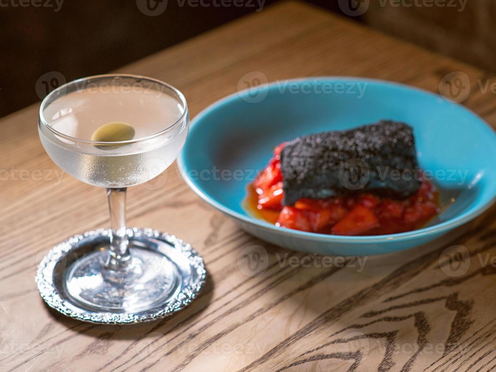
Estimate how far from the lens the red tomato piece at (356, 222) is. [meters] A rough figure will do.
Close to 0.62 m.
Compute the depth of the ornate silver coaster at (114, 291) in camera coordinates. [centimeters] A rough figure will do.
That's 54 cm.
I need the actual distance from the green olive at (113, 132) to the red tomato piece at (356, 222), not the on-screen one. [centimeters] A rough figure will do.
Best guess: 19 cm.
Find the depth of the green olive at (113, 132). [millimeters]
About 523 mm.
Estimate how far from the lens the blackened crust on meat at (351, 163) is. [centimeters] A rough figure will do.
That's 62 cm.
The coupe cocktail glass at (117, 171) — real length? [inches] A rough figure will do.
Roughly 6 in at its longest.
